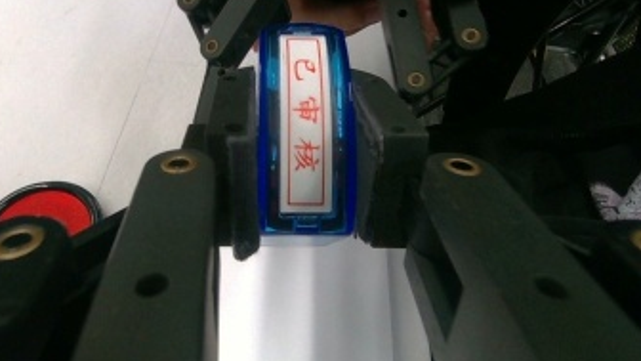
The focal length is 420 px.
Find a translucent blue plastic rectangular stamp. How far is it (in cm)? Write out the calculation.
Location: (306, 125)
Opposite edges: (307, 25), (307, 235)
Apparent size = 235 - 25 = 210 px
True size: about 5.9 cm
Distance from the camera = focal length * true size / apparent size = 420 * 5.9 / 210 = 11.8 cm
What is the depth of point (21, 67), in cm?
31.5
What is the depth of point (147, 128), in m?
0.288
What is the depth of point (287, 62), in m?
0.113
